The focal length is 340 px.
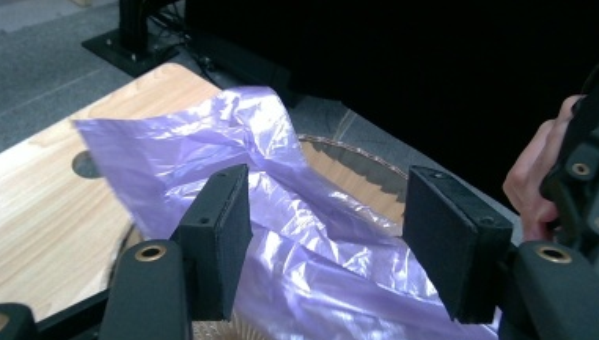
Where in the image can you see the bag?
(280, 189)

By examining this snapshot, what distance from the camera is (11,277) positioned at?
1.101 ft

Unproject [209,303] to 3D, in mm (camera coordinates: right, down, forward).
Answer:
(-20, 30, 76)

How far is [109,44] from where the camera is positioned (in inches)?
60.66

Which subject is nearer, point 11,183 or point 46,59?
point 11,183

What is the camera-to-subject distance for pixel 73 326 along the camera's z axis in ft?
0.207

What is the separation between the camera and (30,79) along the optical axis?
1.307 meters

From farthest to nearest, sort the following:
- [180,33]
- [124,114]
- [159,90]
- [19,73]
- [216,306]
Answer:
[180,33]
[19,73]
[159,90]
[124,114]
[216,306]

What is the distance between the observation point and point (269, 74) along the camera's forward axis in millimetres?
1469

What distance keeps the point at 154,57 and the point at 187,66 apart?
0.148 metres

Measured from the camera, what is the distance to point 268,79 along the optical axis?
1.487 metres

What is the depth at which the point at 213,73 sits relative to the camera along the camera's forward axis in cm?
163.4

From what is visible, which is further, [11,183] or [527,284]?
[11,183]

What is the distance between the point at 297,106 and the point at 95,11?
1143 millimetres

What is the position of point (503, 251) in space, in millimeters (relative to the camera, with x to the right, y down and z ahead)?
(39, 15, 65)

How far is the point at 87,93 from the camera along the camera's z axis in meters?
1.353

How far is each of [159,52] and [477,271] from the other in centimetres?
176.9

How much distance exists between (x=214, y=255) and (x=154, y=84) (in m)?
0.563
